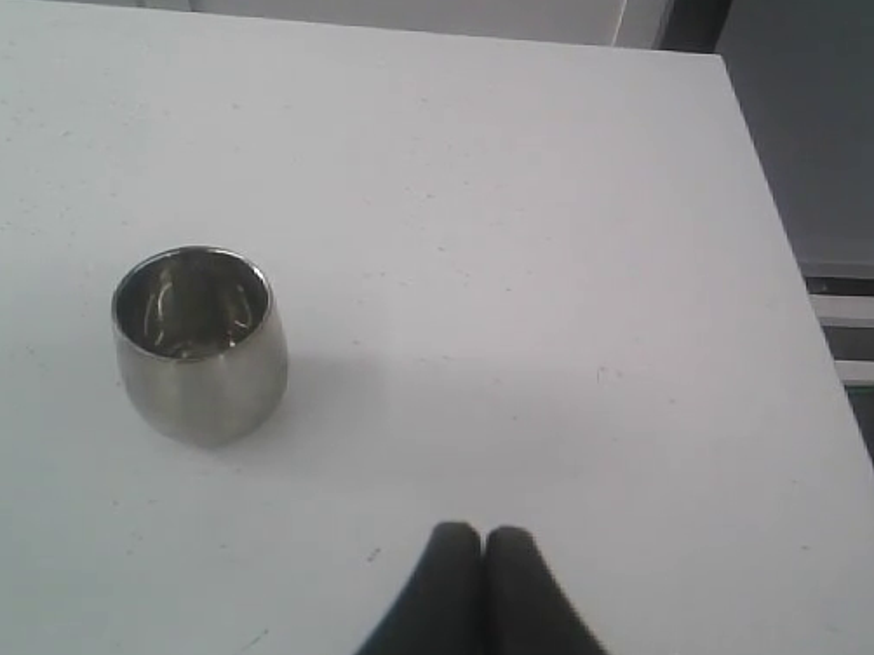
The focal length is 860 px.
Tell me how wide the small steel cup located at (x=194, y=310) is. 7.0 cm
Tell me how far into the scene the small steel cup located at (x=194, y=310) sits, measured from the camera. 41.5 cm
